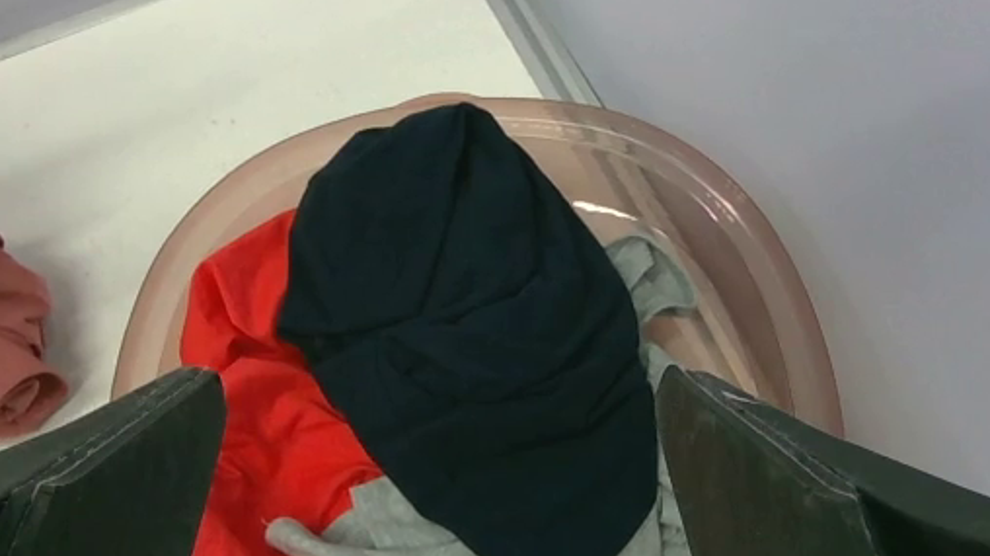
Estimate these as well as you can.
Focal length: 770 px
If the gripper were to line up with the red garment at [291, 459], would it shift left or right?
left

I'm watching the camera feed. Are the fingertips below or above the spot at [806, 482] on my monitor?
above

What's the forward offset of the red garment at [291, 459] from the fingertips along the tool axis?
14.4 cm

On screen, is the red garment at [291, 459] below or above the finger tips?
below

